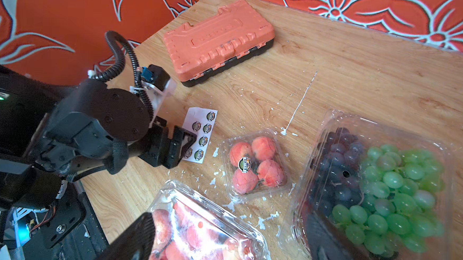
Tell me the distance from the viewpoint to the ribbed orange tool case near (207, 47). Use a full sentence.
=> The estimated depth of the ribbed orange tool case from the camera is 44.4 centimeters.
am i left of the ribbed orange tool case
=> no
How far away from the fingertips is the small round sticker near (198, 154)? Use a full sentence.
=> The straight-line distance between the gripper tips and the small round sticker near (198, 154) is 27.5 centimeters.
How far is the ribbed orange tool case from the tool's pointing line, up or down, in the wrist camera image? Use a full sentence.
=> Aligning the fingers with the ribbed orange tool case, as seen in the wrist camera, takes a vertical move of 4.4 centimeters up.
